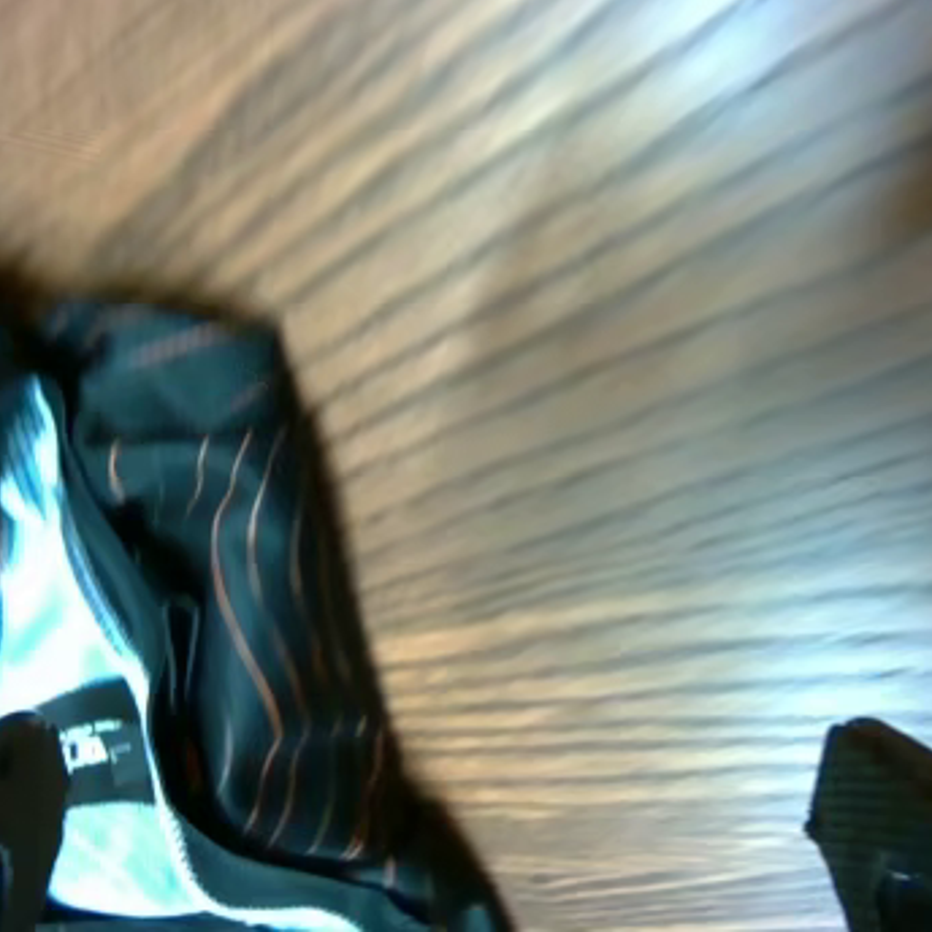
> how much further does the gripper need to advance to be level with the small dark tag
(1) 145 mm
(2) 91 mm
(2)
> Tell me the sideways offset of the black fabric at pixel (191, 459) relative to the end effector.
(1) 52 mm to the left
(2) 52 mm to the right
(1)
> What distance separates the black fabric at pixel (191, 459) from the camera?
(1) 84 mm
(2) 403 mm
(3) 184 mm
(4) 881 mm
(3)
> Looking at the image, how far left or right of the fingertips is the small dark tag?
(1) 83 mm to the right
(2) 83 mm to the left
(2)
